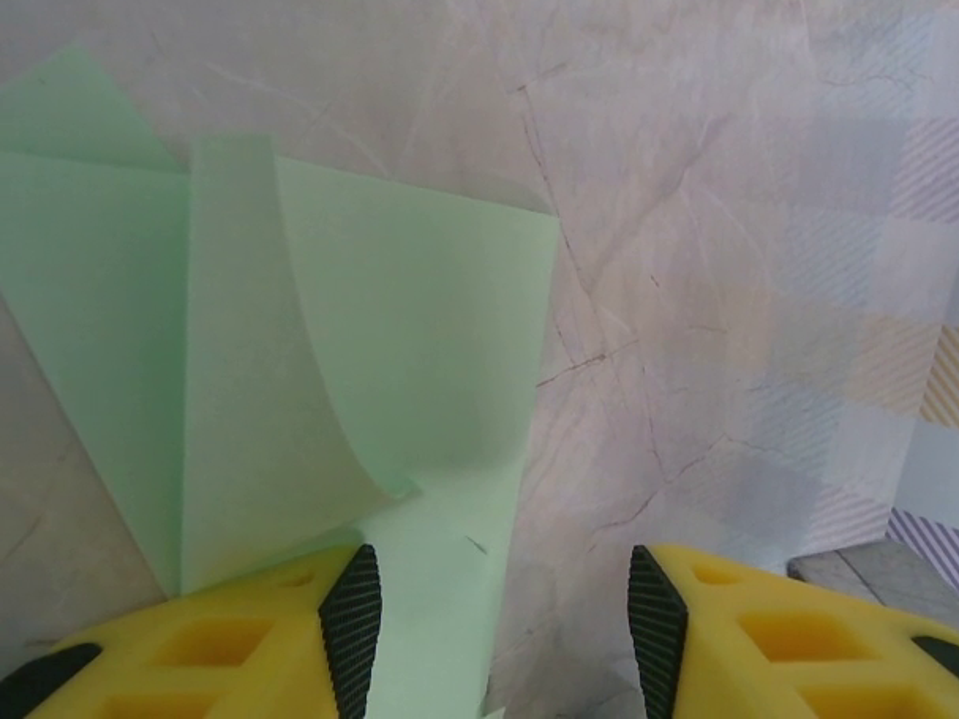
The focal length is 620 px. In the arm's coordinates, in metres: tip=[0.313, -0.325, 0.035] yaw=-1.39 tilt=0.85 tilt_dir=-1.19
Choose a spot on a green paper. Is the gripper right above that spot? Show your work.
Green paper: at (65, 109)
Going straight down, the gripper lands at: (423, 531)
Gap right in the image ≈ -0.039 m
Gap up in the image ≈ 0.065 m
Image right, in the arm's axes = (cos(yaw), sin(yaw)) = (cos(-1.39), sin(-1.39)) = (0.180, -0.984)
Image up, in the arm's axes = (-sin(yaw), cos(yaw)) = (0.984, 0.180)
Move = gap right × image right + gap up × image up = -0.039 × (0.180, -0.984) + 0.065 × (0.984, 0.180) = (0.057, 0.050) m
New position = tip + move = (0.313, -0.325) + (0.057, 0.050) = (0.370, -0.275) m
Length of the move = √(0.057² + 0.050²) = 0.076 m
Lined up (within 0.02 m)? 0.076 ≥ 0.02, so no
